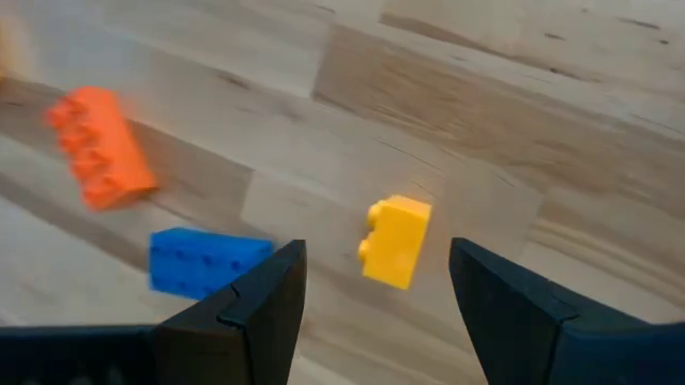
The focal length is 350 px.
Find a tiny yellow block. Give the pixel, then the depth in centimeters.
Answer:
[395, 241], 14.0 centimeters

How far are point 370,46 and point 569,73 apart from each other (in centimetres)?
8.8

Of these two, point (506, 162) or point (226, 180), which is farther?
point (226, 180)

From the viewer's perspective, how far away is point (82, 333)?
0.036 metres

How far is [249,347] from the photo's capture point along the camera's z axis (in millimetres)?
61

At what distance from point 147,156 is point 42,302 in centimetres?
14.5

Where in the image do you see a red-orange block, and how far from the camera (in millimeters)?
(102, 144), 189 millimeters

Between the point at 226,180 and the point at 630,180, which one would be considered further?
the point at 226,180

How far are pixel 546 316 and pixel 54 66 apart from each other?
0.965 feet

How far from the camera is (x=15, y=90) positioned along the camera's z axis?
0.760ft

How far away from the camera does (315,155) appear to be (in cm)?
17.9

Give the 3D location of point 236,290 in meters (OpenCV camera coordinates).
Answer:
(-0.023, 0.020, 0.072)

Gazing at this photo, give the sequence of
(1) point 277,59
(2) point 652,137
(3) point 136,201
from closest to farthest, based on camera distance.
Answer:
(2) point 652,137 < (1) point 277,59 < (3) point 136,201

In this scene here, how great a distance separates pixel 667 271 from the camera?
143 millimetres

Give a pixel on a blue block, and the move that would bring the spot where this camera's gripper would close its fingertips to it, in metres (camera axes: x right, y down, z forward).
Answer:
(203,262), offset (-0.085, 0.018, 0.069)

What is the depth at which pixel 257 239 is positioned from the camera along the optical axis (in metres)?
0.193

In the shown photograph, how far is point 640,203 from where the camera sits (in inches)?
5.63

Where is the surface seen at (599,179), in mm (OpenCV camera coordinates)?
(107, -6, 146)

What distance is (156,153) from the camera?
8.09 inches
